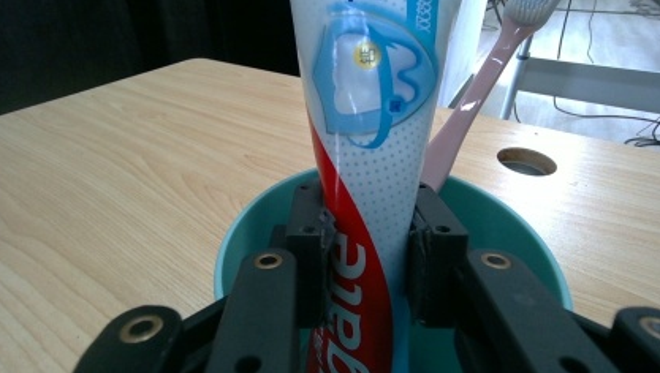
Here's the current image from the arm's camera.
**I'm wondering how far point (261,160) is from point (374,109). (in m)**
About 0.258 m.

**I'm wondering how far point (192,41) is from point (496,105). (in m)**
About 1.527 m.

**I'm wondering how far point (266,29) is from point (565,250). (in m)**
About 1.420 m.

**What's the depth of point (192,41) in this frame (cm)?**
Approximately 133.7 cm.

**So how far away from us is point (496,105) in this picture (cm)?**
Depth: 184.7 cm.

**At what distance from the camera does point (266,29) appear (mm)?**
Around 1399 mm.

